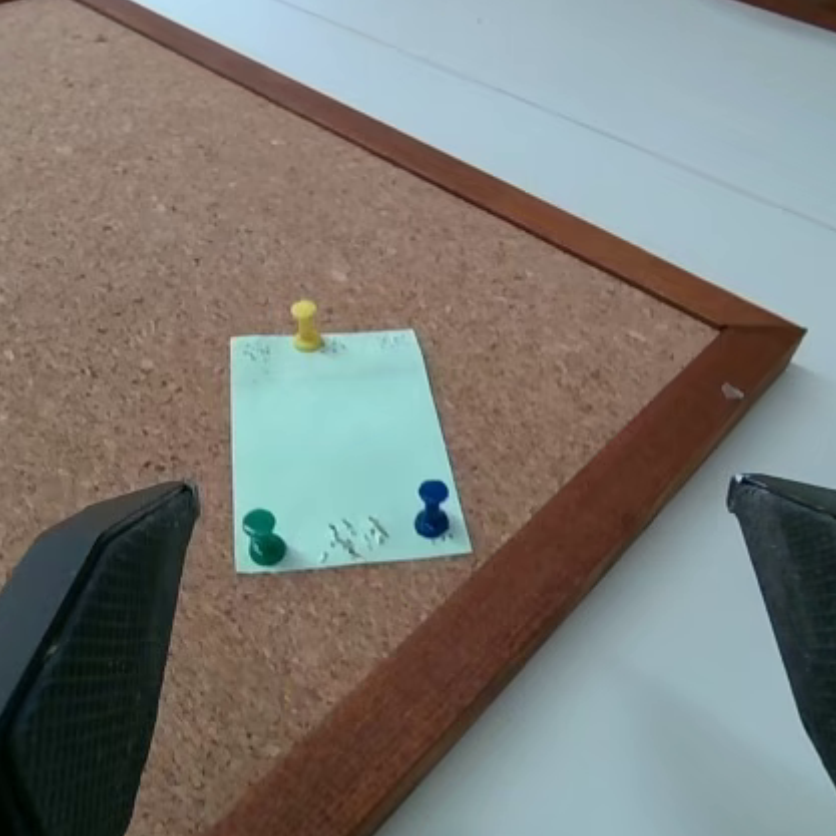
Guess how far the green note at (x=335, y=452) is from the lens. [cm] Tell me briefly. In camera coordinates, the green note at (x=335, y=452) has a depth of 18.8 centimetres.
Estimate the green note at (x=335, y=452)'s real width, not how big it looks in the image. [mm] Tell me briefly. A gripper closing on the green note at (x=335, y=452) needs an opening of about 51 millimetres.
